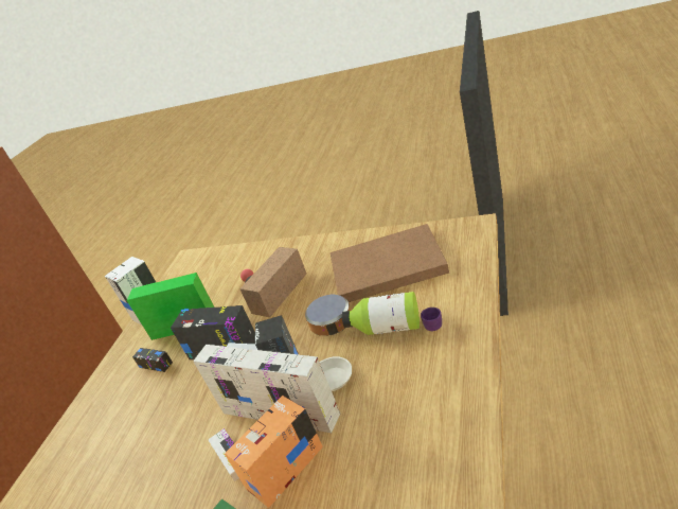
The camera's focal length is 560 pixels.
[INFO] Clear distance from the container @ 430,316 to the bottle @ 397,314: 6 millimetres
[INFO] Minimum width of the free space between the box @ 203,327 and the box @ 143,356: 35 millimetres
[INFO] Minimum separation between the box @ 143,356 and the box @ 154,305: 55 millimetres
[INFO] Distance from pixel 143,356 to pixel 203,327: 160 millimetres
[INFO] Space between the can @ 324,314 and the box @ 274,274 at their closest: 94 millimetres
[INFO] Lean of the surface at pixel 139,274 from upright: 0°
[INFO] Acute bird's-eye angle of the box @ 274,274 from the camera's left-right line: 60°
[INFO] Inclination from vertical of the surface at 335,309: 90°
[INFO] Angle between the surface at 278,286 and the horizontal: 90°
